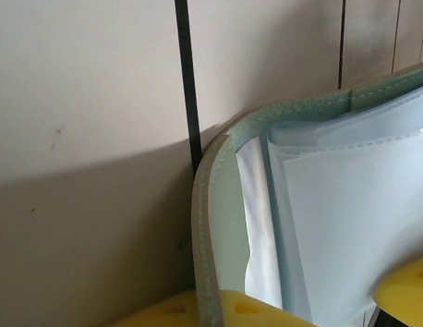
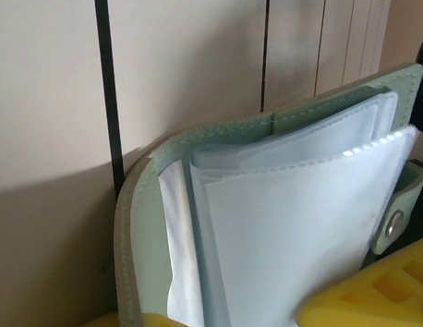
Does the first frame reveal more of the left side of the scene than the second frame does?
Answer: yes
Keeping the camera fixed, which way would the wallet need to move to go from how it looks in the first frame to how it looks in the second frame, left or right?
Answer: left
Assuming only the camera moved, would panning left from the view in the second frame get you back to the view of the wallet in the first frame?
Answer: yes
